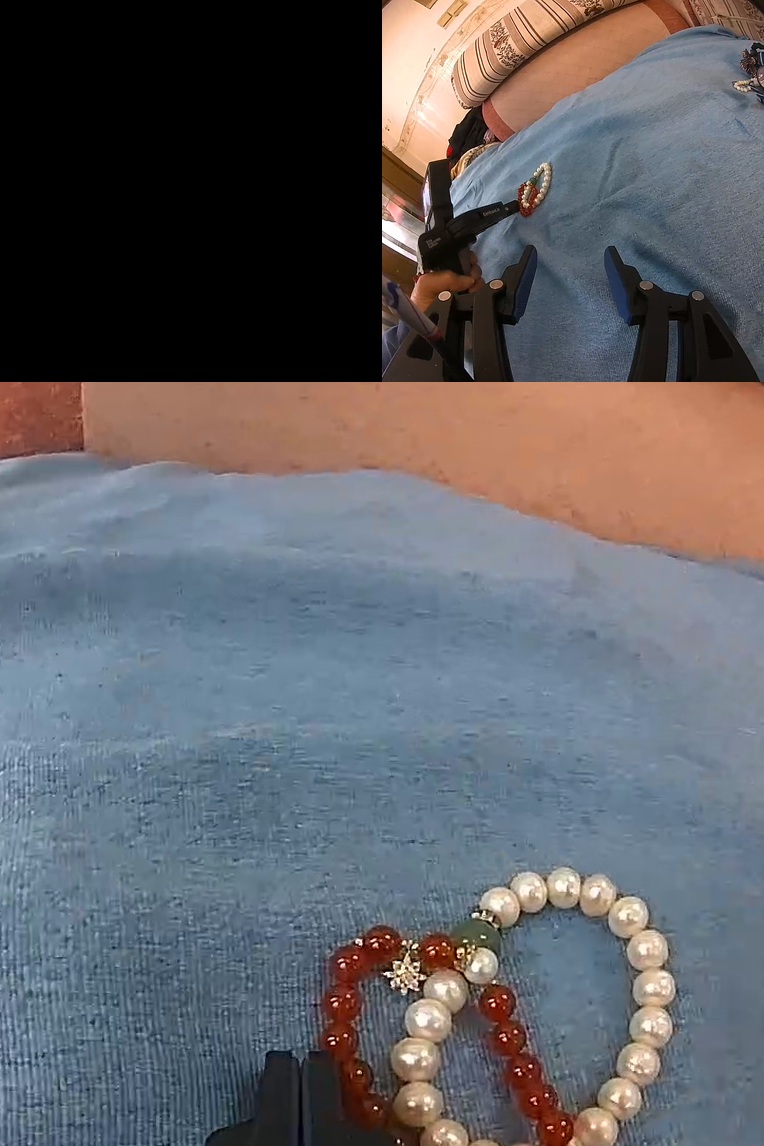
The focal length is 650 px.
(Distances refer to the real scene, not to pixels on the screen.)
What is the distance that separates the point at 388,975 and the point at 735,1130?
9.2cm

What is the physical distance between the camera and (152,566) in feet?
0.660

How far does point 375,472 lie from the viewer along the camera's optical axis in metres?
0.375

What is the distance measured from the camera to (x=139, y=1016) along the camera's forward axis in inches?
4.15

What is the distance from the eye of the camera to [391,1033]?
11.9 cm

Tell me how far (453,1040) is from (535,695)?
121mm

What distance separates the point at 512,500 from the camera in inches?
16.21

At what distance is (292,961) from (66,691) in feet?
0.329

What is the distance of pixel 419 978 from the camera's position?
12.8 cm

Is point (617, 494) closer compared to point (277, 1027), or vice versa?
point (277, 1027)

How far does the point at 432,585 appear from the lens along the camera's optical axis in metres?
0.241

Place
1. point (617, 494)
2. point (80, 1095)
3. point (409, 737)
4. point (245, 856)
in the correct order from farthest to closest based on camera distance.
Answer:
point (617, 494) → point (409, 737) → point (245, 856) → point (80, 1095)

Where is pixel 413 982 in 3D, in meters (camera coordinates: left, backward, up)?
(-0.007, -0.127, -0.044)

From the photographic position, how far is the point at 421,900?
5.56 inches

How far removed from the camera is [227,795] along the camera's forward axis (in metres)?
0.147

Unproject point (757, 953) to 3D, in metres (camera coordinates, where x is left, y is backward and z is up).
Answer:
(-0.106, -0.154, -0.046)

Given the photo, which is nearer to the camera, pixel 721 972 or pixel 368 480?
pixel 721 972

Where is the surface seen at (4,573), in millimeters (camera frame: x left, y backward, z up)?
(120, -183, 70)

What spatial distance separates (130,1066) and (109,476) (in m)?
0.316

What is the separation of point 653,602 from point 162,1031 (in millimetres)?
309

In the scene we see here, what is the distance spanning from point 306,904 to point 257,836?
20mm

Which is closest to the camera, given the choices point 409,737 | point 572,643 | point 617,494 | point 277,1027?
point 277,1027

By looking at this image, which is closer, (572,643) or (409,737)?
(409,737)
